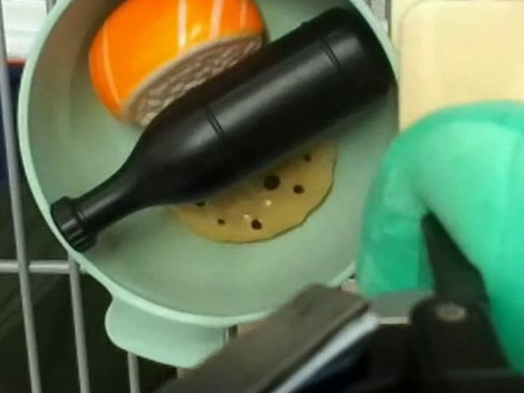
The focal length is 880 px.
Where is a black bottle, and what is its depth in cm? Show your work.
Pixel: (237, 121)
Opposite edges: (56, 225), (381, 44)
Span in pixels = √((381 - 56)² + (225 - 44)²) = 372 px
Physical span ≈ 10.9 cm
Distance = focal length × physical span / span in pixels = 880 × 10.9 / 372 = 25.8 cm
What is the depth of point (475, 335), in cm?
12.0
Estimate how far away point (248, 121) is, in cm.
25.9
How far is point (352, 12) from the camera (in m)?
0.261
